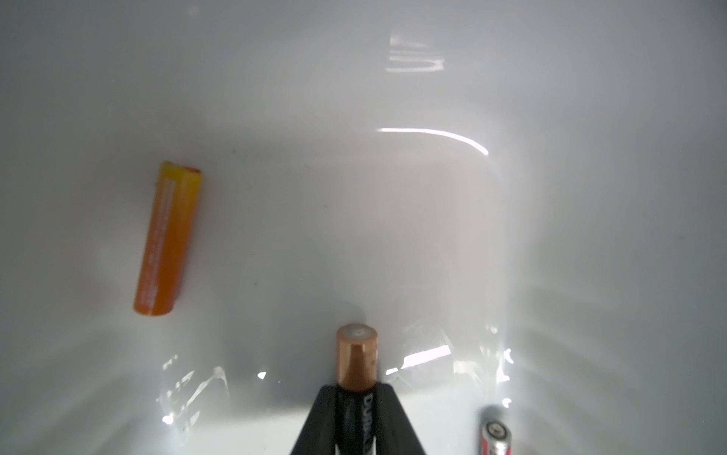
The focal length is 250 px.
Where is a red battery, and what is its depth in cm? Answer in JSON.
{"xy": [496, 433], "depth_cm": 10.4}
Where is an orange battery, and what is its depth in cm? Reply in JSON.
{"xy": [180, 181], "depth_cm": 7.1}
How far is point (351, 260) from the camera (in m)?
0.084
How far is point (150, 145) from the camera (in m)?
0.071
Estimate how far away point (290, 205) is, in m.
0.079
